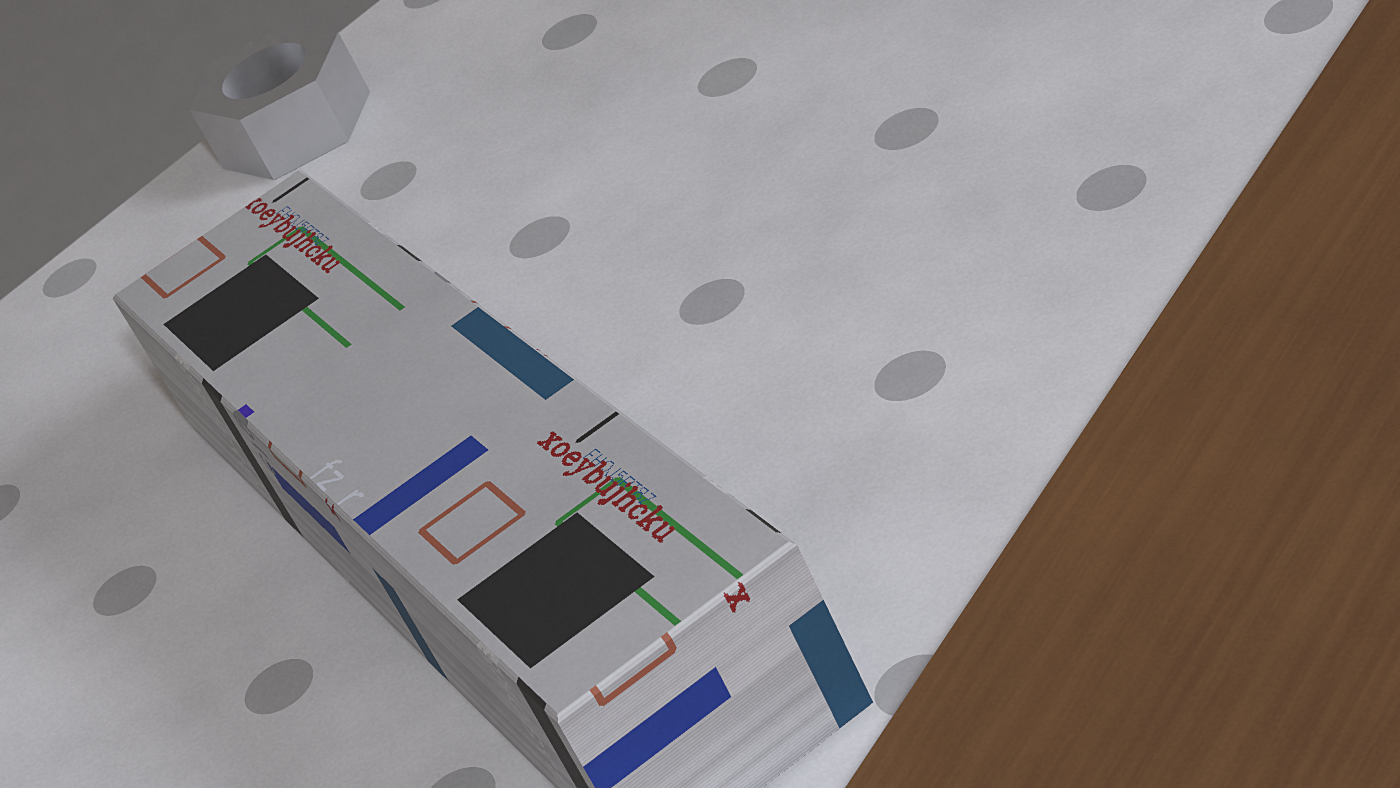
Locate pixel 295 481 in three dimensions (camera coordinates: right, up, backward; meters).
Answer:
(-0.069, -0.015, -0.528)

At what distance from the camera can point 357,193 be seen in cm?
65.9

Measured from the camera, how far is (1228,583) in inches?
18.32

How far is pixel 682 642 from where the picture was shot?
0.452m

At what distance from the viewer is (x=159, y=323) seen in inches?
22.63

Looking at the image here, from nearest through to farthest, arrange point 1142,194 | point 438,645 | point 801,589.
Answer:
1. point 801,589
2. point 438,645
3. point 1142,194

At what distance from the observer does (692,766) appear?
0.462 meters

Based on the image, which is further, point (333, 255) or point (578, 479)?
point (333, 255)

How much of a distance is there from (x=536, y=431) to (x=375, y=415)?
0.117 feet

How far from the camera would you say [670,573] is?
46.1 centimetres

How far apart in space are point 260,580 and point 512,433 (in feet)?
0.269

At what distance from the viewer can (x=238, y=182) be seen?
0.683m

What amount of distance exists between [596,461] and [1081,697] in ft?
0.285

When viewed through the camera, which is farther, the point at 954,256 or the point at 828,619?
the point at 954,256

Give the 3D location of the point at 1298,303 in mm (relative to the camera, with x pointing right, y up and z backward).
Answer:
(99, 15, -510)

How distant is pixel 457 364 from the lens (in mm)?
527

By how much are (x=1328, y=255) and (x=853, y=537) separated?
0.093m
